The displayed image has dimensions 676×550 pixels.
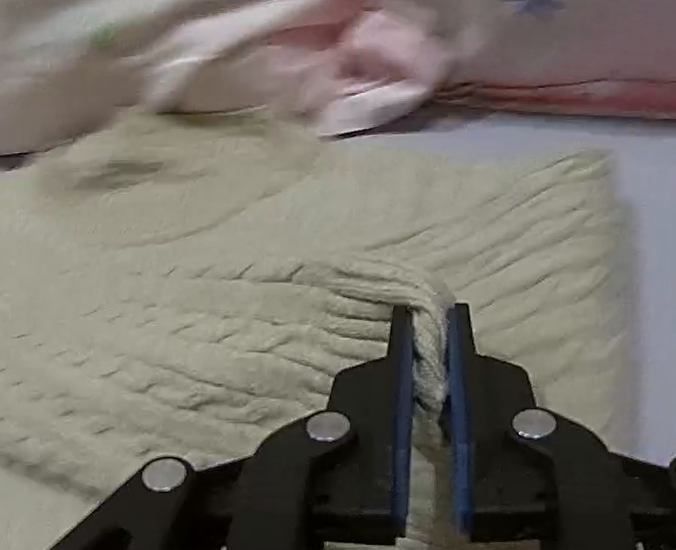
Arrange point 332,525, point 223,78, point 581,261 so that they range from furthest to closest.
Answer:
point 223,78, point 581,261, point 332,525

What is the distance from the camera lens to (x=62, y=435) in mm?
172

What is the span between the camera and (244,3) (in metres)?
0.22

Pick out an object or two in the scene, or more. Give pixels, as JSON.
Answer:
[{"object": "sweater", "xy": [173, 335]}]

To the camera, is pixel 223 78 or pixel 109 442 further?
pixel 223 78

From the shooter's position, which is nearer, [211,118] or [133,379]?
[133,379]

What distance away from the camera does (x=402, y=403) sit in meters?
0.10

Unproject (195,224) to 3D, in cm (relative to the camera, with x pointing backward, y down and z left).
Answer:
(-21.8, -2.0, 6.0)

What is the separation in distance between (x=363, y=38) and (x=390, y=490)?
0.673ft

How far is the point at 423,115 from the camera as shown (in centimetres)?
24.3

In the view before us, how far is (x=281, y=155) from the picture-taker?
0.23 metres

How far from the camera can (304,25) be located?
222 mm

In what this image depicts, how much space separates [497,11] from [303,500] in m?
0.20

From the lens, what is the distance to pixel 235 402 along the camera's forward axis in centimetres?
16.0

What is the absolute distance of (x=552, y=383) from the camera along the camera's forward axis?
14.4 centimetres

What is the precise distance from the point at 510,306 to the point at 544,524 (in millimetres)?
100

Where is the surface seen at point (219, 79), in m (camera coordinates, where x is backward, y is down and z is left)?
(-0.232, -0.088, 0.057)

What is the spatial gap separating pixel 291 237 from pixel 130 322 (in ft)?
0.23
